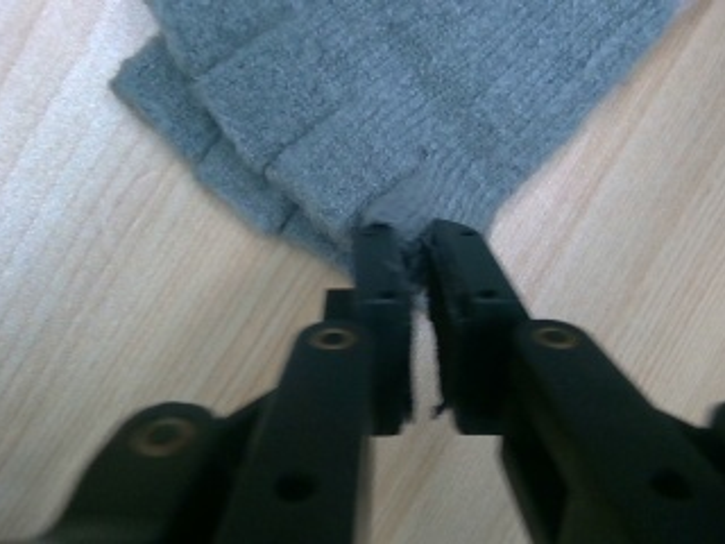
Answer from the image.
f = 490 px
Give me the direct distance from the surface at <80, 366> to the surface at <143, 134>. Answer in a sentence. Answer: As the crow flies, the surface at <80, 366> to the surface at <143, 134> is 5.5 cm.
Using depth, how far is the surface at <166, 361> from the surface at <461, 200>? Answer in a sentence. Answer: The distance separating the surface at <166, 361> and the surface at <461, 200> is roughly 7.9 cm.
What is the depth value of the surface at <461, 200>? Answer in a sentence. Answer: The distance between the camera and the surface at <461, 200> comes out to 11.2 cm.
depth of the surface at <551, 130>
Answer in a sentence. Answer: The surface at <551, 130> has a depth from the camera of 11.9 cm.
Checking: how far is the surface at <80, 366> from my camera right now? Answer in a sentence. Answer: The distance from the camera to the surface at <80, 366> is 11.6 cm.
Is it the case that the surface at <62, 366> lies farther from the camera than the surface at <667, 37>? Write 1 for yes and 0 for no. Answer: 0
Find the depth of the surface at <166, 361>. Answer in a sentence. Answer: In this image, the depth of the surface at <166, 361> is roughly 11.9 cm.
